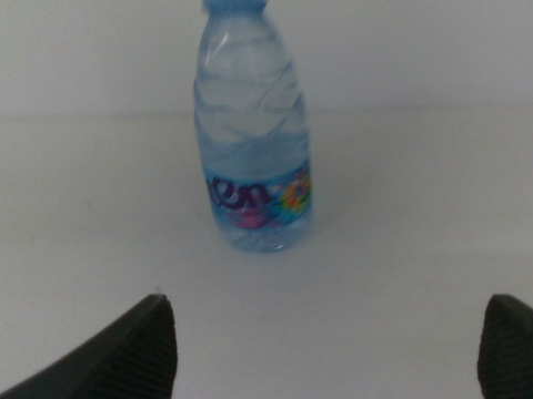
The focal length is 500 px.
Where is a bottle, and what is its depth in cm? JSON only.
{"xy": [250, 112], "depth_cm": 25.6}
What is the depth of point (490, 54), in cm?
45.7
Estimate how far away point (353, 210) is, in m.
0.362
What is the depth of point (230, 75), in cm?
24.9
